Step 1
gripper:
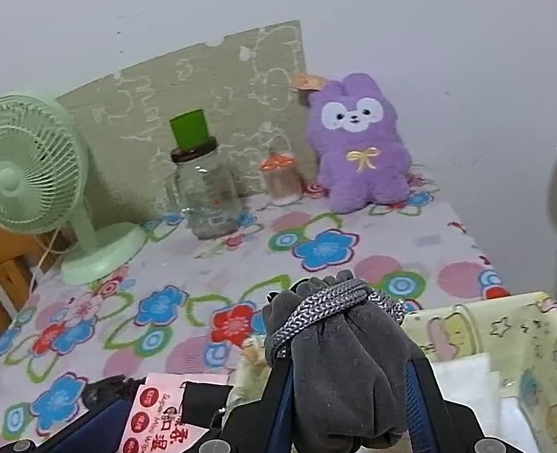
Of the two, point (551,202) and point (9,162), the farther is point (551,202).
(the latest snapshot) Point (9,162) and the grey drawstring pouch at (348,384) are 55.9 centimeters apart.
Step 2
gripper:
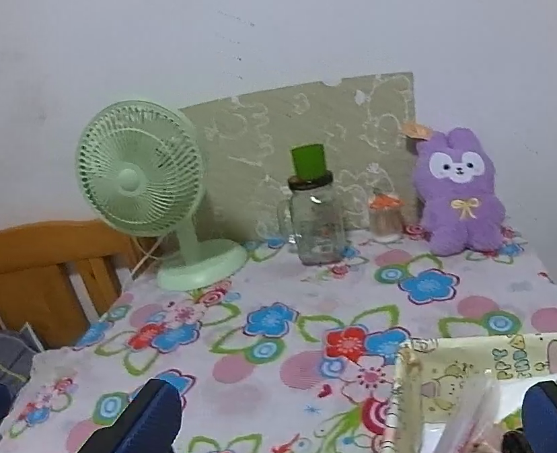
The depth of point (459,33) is 61.2 centimeters.
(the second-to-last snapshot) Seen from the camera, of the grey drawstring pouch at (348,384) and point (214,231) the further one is point (214,231).
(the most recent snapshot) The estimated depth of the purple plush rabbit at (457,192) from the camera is 59.3 centimeters.
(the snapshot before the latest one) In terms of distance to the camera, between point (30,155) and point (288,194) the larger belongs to point (288,194).
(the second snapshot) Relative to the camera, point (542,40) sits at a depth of 57.5 centimeters.
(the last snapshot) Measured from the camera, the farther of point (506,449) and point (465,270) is point (465,270).
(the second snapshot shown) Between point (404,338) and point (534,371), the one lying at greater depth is point (404,338).
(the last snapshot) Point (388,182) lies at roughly 73.7 centimeters from the camera.
